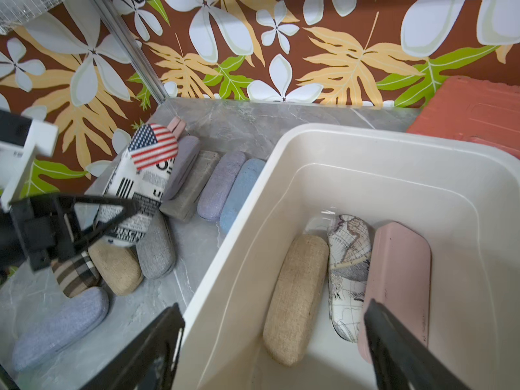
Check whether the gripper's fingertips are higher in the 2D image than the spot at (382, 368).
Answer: yes
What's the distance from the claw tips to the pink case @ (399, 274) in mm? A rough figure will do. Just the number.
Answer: 245
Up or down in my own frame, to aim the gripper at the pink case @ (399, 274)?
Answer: down
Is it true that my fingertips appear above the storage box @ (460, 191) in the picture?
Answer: no
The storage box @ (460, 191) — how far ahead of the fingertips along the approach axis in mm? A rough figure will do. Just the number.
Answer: 146
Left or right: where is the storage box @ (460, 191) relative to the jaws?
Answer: right
